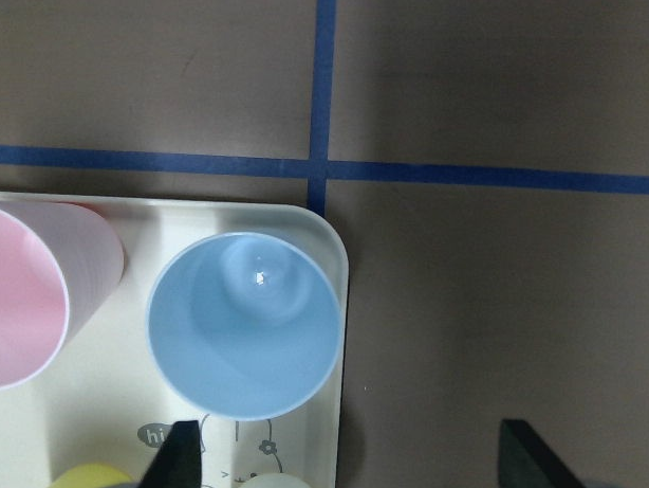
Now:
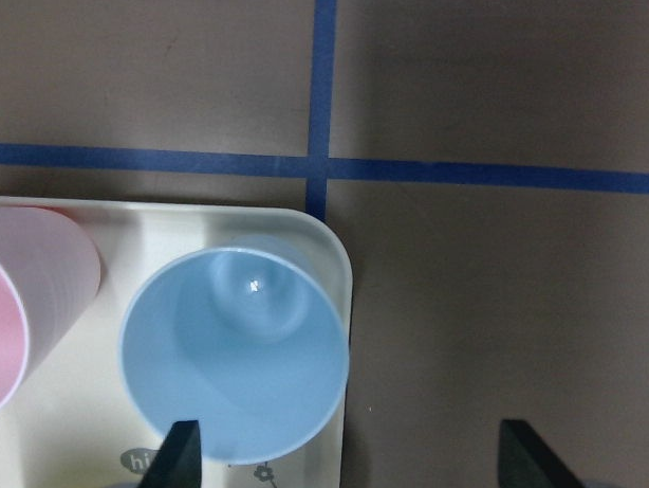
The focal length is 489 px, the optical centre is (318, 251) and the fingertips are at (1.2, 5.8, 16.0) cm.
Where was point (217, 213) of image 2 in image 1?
[228, 208]
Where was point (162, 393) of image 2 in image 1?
[180, 363]
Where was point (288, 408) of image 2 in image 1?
[289, 377]
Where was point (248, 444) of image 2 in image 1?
[254, 406]
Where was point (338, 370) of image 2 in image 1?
[334, 342]
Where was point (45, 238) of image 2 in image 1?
[79, 229]
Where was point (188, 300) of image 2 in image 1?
[202, 284]
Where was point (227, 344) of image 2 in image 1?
[237, 325]
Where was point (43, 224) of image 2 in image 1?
[75, 218]
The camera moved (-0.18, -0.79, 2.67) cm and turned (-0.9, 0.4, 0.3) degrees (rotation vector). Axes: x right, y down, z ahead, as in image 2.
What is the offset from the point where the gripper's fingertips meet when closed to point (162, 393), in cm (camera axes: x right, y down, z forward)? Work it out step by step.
In image 1: (180, 363)
Lens distortion: small
Without the rotation = (180, 363) rotated by (0.9, -0.4, -0.3) degrees = (177, 356)
Parallax in y = 356 - 393 = -37 px
Pixels from centre = 356 - 251 = 105 px
Depth = (focal length · move down - pixels from centre · move ahead) / parallax = (489 · (-0.79) - 105 · 2.67) / (-37) = (-386.31 - 280.35) / (-37) = -666.66 / (-37) = 18.0 cm
Right of the camera = (x - centre x) · depth / focal length = (162 - 318) · 18.0 / 489 = -5.7 cm
Down from the camera = (y - centre y) · depth / focal length = (393 - 251) · 18.0 / 489 = 5.2 cm
Offset = (right, down, depth) - fingertips = (-5.7, 5.2, 18.0) - (1.2, 5.8, 16.0) = (-6.9, -0.6, 2.0) cm
Would the fingertips close on that exact spot? no
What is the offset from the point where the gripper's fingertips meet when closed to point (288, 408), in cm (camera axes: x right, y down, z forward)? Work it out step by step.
In image 1: (289, 377)
Lens distortion: small
Without the rotation = (289, 377) rotated by (0.9, -0.4, -0.3) degrees = (286, 369)
Parallax in y = 369 - 408 = -39 px
Pixels from centre = 369 - 251 = 118 px
Depth = (focal length · move down - pixels from centre · move ahead) / parallax = (489 · (-0.79) - 118 · 2.67) / (-39) = (-386.31 - 315.06) / (-39) = -701.37 / (-39) = 18.0 cm
Right of the camera = (x - centre x) · depth / focal length = (288 - 318) · 18.0 / 489 = -1.1 cm
Down from the camera = (y - centre y) · depth / focal length = (408 - 251) · 18.0 / 489 = 5.8 cm
Offset = (right, down, depth) - fingertips = (-1.1, 5.8, 18.0) - (1.2, 5.8, 16.0) = (-2.3, 0.0, 2.0) cm
Would the fingertips close on that exact spot? no
